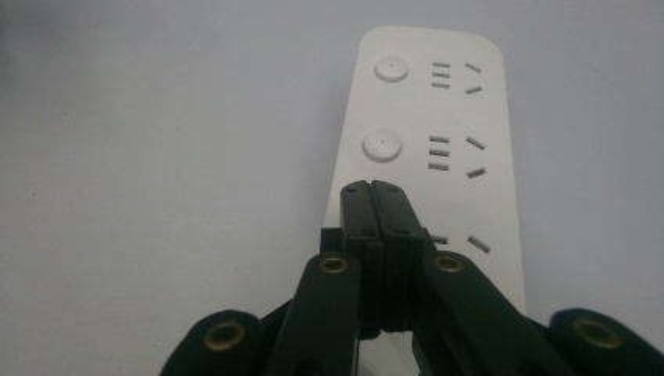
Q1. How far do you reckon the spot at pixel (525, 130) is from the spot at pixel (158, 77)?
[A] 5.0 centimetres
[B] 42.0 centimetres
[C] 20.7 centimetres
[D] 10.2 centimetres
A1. [C]

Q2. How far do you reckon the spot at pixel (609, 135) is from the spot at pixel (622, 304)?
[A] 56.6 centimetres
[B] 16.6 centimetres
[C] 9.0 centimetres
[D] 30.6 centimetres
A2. [C]

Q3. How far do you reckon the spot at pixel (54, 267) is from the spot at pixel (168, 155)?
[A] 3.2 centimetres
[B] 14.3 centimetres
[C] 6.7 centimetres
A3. [C]

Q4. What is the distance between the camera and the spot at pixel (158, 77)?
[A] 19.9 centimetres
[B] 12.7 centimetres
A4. [A]

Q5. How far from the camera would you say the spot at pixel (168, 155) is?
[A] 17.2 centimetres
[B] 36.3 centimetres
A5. [A]

